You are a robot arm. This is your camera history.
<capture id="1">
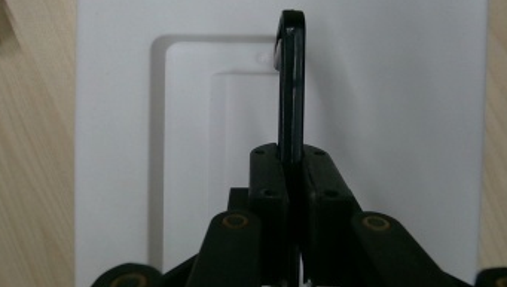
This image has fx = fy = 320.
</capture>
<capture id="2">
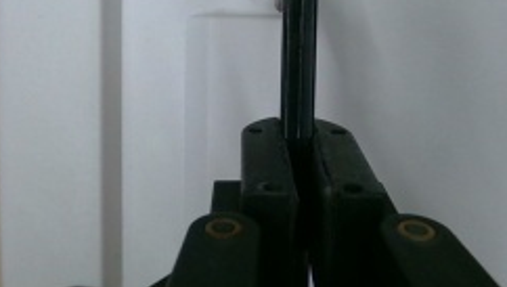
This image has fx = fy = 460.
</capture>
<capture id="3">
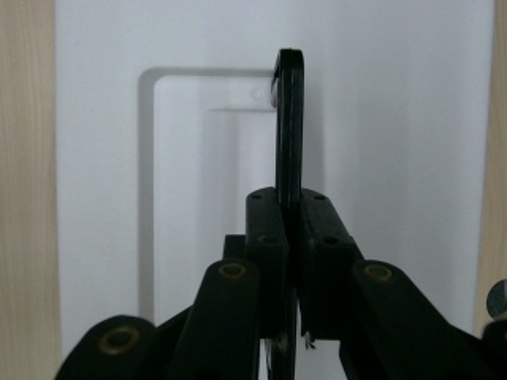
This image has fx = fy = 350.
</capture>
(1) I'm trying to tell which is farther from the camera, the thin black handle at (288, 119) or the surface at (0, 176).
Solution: The surface at (0, 176).
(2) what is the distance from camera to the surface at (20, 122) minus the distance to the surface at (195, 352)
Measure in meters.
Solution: 0.25 m.
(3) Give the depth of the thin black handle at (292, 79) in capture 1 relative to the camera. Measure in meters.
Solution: 0.09 m.
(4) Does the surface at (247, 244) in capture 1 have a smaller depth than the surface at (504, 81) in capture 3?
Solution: Yes.
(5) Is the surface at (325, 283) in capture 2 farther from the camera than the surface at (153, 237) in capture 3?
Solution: No.
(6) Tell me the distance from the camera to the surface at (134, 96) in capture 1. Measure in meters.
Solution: 0.19 m.
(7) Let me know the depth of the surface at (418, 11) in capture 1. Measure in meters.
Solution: 0.18 m.
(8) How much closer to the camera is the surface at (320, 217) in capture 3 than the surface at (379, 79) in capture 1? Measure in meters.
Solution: 0.10 m.
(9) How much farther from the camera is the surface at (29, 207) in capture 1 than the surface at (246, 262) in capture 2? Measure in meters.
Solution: 0.13 m.
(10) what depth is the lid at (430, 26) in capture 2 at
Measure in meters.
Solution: 0.20 m.
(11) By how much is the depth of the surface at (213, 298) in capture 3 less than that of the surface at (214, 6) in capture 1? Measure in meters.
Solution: 0.12 m.
